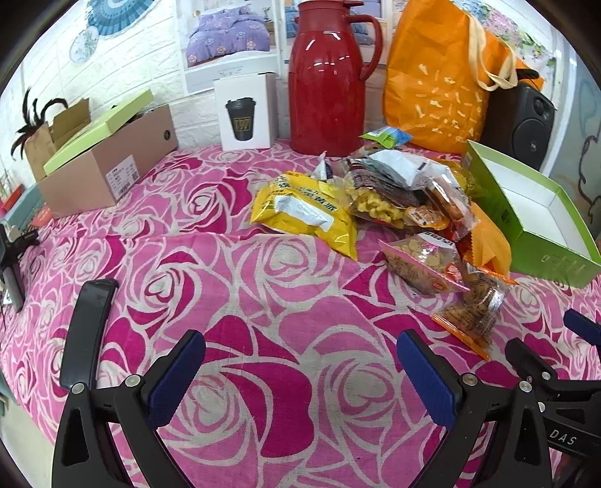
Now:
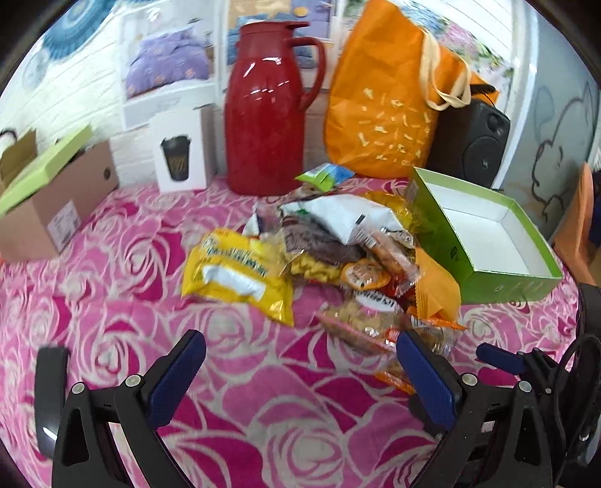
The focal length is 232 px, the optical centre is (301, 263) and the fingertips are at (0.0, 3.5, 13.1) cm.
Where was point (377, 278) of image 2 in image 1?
[437, 221]
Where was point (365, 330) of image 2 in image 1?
[428, 263]
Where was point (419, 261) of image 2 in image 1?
[474, 212]
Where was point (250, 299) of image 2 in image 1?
[317, 230]
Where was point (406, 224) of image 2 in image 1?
[462, 185]
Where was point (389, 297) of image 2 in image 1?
[448, 239]
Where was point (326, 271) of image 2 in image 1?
[391, 212]
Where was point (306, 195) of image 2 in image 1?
[369, 152]
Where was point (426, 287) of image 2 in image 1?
[481, 235]
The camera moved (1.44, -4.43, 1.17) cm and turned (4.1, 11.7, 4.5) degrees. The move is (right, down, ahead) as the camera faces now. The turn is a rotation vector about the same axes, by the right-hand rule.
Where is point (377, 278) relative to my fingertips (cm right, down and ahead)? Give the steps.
Match in image 1: (437, 221)
Lens distortion: too large to triangulate
Estimated depth ≈ 18.6 cm
Right of the camera ≈ 6.3 cm
Down from the camera ≈ 1.2 cm
From the fingertips = (right, down, depth) - fingertips = (6.3, 1.2, 18.6) - (0.0, 3.5, 13.1) = (6.3, -2.3, 5.5) cm
Would the fingertips close on that exact spot? no
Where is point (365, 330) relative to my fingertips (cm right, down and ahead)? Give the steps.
Match in image 1: (428, 263)
Lens distortion: too large to triangulate
Estimated depth ≈ 16.4 cm
Right of the camera ≈ 4.8 cm
Down from the camera ≈ 5.0 cm
From the fingertips = (right, down, depth) - fingertips = (4.8, 5.0, 16.4) - (0.0, 3.5, 13.1) = (4.8, 1.5, 3.3) cm
Would the fingertips close on that exact spot? no
